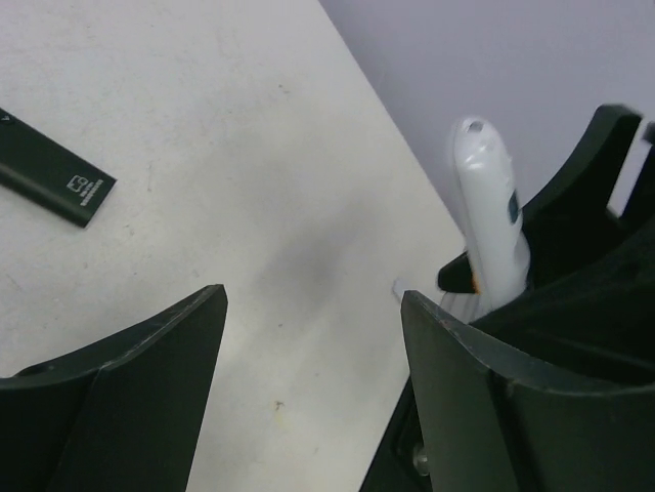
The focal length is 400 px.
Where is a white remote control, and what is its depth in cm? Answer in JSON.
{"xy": [489, 212], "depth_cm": 16.2}
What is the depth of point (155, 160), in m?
0.295
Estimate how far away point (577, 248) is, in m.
0.206
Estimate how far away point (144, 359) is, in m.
0.086
